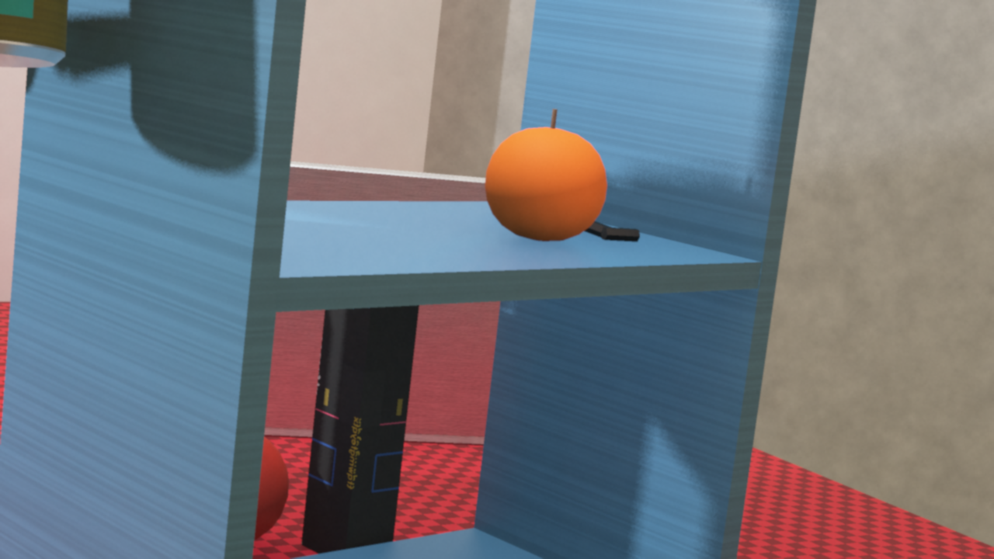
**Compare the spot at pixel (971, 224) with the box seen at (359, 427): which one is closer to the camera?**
the box seen at (359, 427)

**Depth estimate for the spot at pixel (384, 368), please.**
1038 mm

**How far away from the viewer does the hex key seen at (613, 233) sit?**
947 mm

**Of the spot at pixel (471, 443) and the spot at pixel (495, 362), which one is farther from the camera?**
the spot at pixel (471, 443)

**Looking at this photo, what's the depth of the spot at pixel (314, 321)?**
1282 mm

